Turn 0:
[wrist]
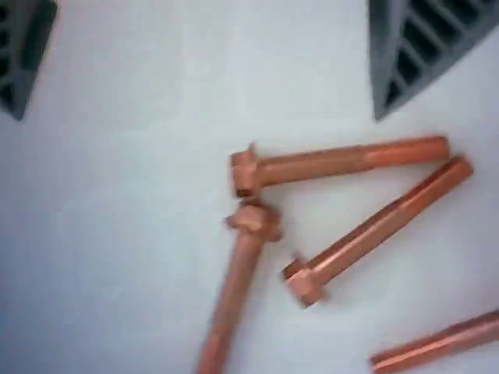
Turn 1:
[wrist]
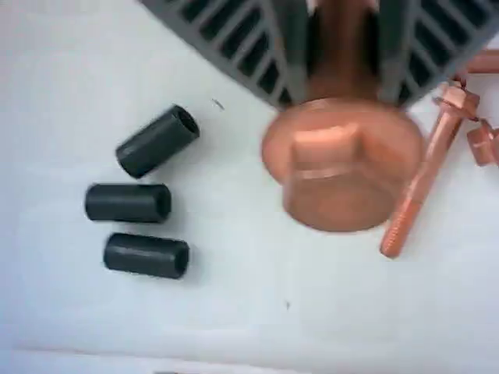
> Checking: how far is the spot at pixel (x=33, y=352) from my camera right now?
Approximately 27cm.
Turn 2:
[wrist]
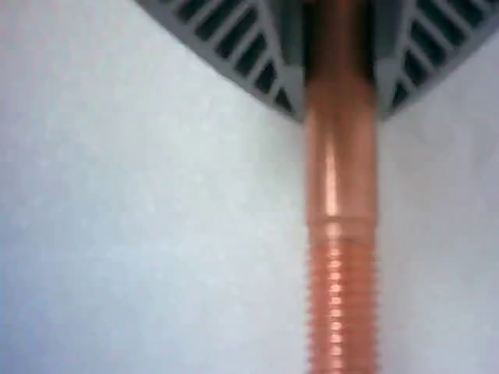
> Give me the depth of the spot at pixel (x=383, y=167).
Approximately 11cm.
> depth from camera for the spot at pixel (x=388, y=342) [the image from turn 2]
Approximately 13cm.
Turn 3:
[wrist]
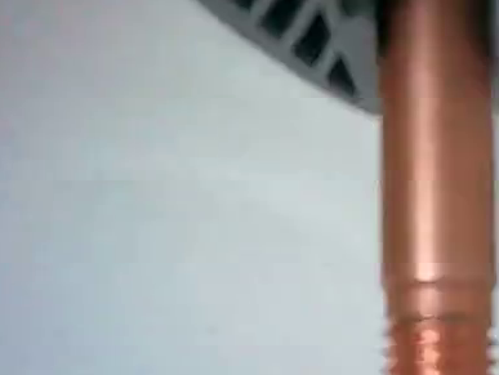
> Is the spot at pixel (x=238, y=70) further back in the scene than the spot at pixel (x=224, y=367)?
No.
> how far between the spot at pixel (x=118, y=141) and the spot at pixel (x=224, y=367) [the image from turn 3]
Approximately 8cm.
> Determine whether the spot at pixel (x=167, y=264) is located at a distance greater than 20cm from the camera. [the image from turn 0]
Yes.
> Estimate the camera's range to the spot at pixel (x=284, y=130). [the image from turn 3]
Approximately 16cm.
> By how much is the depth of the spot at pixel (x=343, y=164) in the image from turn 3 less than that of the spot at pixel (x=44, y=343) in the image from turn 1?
11cm.
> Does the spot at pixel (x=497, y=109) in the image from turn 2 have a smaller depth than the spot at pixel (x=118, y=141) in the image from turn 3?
Yes.
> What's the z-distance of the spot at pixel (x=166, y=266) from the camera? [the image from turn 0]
Approximately 24cm.
